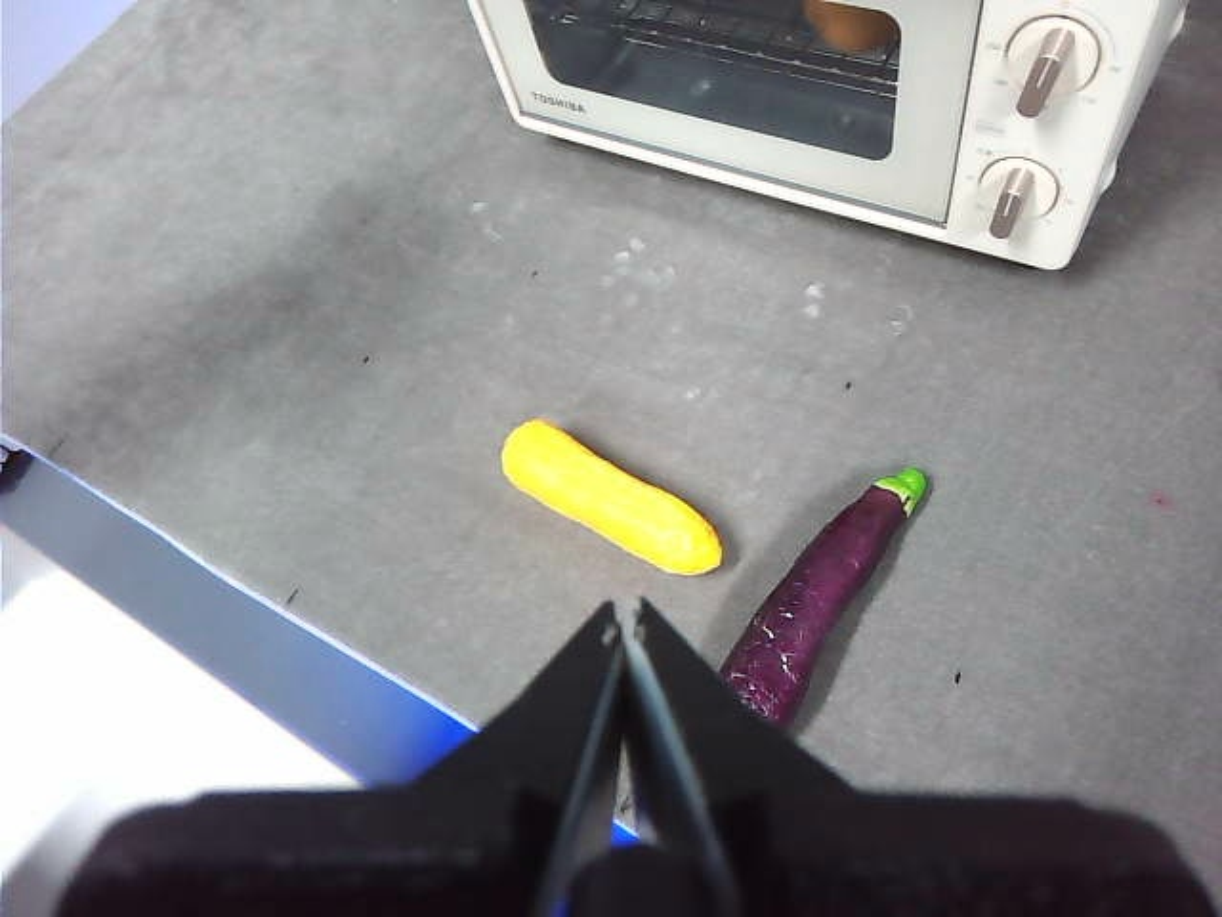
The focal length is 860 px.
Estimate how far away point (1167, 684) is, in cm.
37.4
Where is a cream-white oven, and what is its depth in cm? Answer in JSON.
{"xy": [841, 106], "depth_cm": 43.5}
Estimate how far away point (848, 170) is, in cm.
46.7
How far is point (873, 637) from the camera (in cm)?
40.6
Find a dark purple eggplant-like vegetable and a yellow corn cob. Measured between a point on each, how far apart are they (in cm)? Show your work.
Dark purple eggplant-like vegetable: at (825, 598), depth ≈ 38.7 cm
Yellow corn cob: at (608, 497), depth ≈ 42.9 cm
Gap in the image plane ≈ 10.8 cm
Depth gap = 42.9 - 38.7 = 4.2 cm
Total distance = √(gap in the image plane² + depth gap²) = √(10.8² + 4.2²) = 11.6 cm
